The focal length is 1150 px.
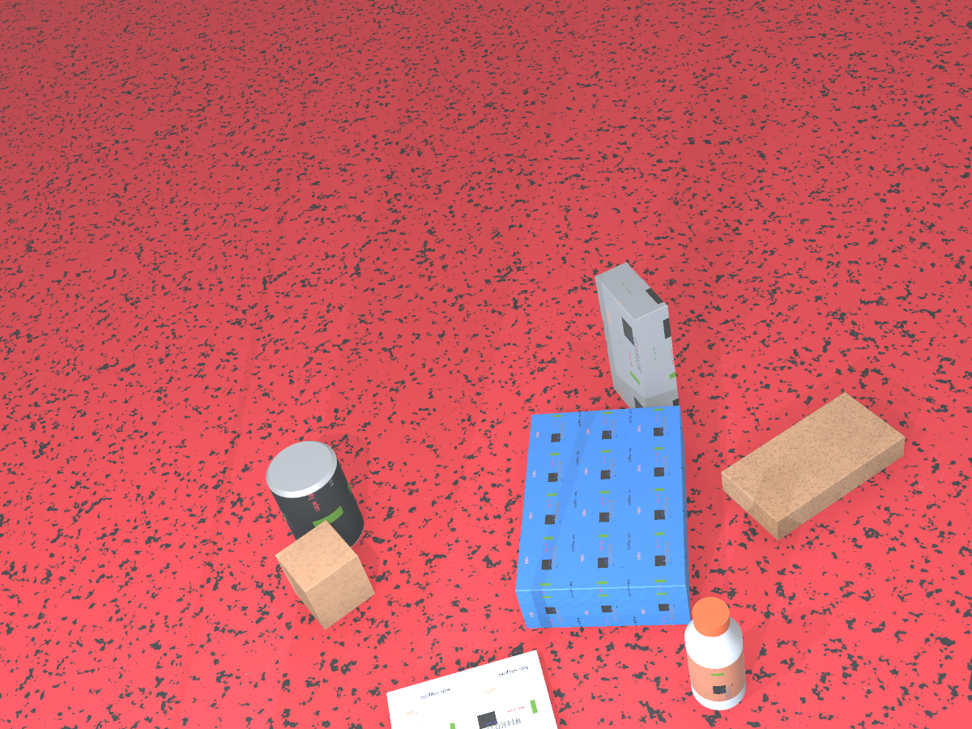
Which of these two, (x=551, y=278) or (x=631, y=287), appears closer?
(x=631, y=287)

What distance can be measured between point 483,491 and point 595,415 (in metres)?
0.149

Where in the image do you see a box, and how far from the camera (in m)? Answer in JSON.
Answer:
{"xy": [637, 338], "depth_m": 1.138}

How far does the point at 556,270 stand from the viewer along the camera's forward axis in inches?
57.61

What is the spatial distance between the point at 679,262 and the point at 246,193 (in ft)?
2.267

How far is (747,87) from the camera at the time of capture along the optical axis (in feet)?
5.488

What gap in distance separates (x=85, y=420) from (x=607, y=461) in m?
0.689

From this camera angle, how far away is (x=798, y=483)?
1.114m

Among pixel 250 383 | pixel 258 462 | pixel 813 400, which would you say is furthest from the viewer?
pixel 250 383

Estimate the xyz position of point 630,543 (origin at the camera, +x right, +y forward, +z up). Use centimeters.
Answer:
(13.4, 106.3, -16.6)

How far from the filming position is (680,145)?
5.260 feet

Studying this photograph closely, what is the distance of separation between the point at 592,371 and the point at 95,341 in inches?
27.15

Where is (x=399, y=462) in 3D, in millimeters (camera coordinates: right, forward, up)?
(-96, 1279, -110)

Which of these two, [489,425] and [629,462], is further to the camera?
[489,425]

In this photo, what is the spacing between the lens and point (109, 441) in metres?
1.398

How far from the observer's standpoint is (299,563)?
111.8cm

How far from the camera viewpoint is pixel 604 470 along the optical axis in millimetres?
1131

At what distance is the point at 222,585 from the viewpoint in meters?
1.204
